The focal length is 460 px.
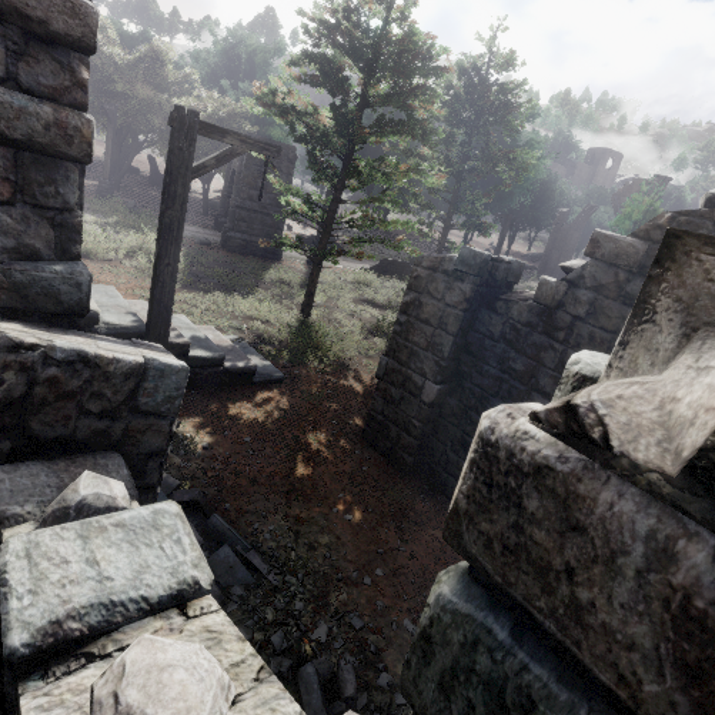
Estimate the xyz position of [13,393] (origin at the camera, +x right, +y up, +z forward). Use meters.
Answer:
(-2.37, -0.23, 3.31)

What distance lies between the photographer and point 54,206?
444cm

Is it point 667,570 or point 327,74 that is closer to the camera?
point 667,570

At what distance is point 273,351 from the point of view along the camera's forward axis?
11.6 meters

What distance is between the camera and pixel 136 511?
8.15ft

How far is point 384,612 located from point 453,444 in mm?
3047

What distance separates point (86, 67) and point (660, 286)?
526 centimetres

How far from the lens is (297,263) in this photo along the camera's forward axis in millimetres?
21850

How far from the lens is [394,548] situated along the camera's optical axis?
6.71 m

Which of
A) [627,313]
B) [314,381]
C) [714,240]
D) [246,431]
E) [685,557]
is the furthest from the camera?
[314,381]

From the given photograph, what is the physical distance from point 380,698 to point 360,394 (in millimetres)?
6543

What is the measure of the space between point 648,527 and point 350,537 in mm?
6236

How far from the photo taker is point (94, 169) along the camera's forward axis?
34083 mm

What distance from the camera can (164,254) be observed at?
6.62 meters

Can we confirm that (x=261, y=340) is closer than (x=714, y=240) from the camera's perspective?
No

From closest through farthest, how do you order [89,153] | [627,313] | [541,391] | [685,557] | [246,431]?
[685,557], [89,153], [627,313], [541,391], [246,431]

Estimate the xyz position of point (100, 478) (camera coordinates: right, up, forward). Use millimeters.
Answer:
(-1592, -744, 2974)

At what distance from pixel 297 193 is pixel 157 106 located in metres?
19.6

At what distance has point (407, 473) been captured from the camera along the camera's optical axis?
8.29m

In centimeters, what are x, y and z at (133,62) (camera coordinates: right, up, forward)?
(-1290, 1712, 2623)

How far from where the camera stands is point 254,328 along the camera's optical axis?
12632 millimetres

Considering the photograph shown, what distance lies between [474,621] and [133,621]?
1.53m

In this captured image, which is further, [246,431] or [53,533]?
[246,431]
